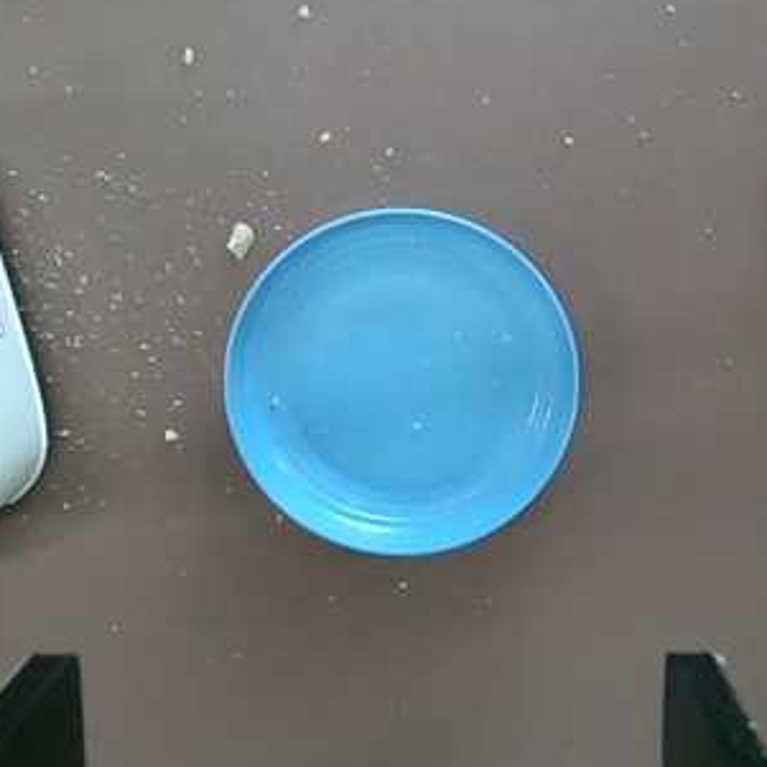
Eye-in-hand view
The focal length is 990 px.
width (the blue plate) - 197 mm
